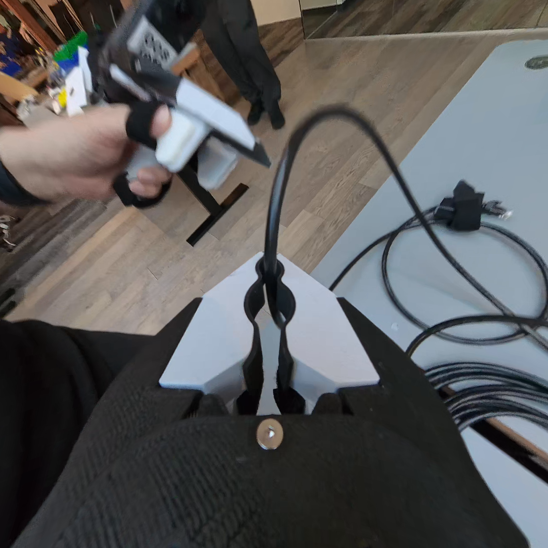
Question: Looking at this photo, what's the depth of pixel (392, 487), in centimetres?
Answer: 4.3 centimetres.

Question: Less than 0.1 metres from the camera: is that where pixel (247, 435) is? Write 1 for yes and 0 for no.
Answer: 1

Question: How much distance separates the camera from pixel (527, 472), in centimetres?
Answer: 18.4 centimetres.

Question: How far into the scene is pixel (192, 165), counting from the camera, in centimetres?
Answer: 22.5 centimetres.

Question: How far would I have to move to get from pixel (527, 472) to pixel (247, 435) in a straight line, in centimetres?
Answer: 27.8 centimetres.

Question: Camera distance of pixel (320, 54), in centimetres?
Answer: 218.5 centimetres.

